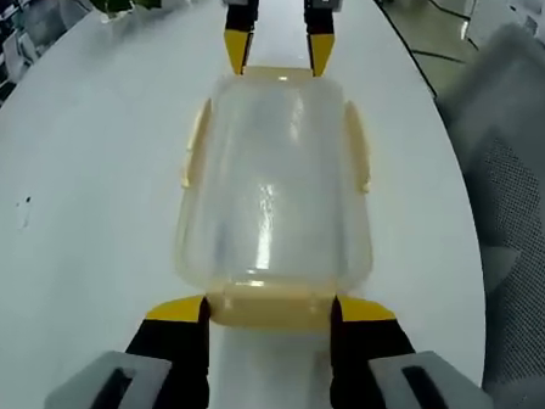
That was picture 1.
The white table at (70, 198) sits 0.26 meters from the camera.
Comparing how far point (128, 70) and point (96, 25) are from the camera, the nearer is point (128, 70).
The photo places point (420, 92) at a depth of 0.30 meters.
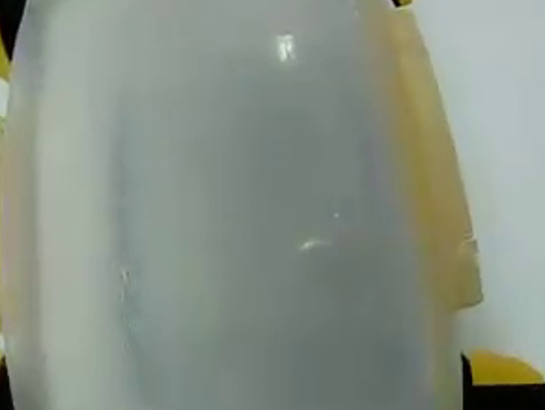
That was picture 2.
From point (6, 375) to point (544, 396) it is 0.13 meters.
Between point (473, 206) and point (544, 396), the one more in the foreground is point (544, 396).
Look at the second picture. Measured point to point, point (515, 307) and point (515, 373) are 0.05 meters apart.
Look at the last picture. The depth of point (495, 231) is 0.14 meters.
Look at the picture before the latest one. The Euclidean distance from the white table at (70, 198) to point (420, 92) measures 0.50 meters.
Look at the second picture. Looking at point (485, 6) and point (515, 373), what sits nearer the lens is point (515, 373).
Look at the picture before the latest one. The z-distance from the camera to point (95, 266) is 0.22 meters.
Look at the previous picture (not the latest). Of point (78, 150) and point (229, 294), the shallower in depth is point (229, 294).
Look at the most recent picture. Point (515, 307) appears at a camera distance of 0.13 meters.
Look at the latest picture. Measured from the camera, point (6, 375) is 0.08 meters away.
